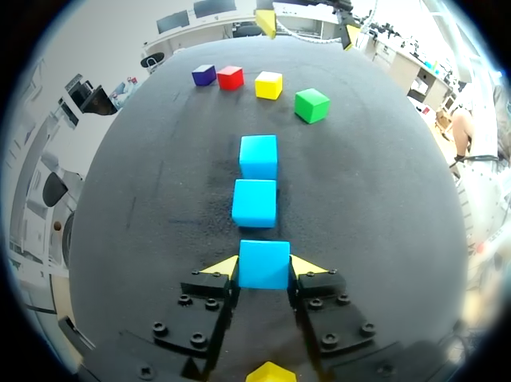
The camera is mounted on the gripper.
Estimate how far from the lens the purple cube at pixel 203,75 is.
0.220 m.

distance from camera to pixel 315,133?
0.181 m.

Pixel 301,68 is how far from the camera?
0.258 m.

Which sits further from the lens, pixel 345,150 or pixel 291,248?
Pixel 345,150.

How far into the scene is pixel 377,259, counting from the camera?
0.122 m.

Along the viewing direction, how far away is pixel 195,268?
0.127 m.

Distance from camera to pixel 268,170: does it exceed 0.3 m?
No.

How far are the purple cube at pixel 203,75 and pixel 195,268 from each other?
0.285 m.

